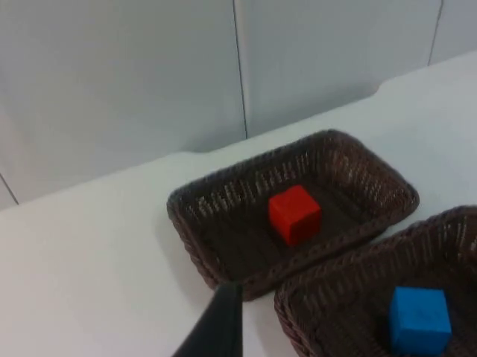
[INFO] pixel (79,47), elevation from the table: 22 centimetres.
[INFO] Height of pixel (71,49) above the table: 22 centimetres.
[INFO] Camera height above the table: 50 centimetres.
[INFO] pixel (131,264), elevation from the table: 0 centimetres.
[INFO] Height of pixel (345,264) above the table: 6 centimetres.
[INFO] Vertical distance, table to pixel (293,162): 5 centimetres.
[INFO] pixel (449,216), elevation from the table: 7 centimetres.
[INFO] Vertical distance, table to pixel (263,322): 0 centimetres.
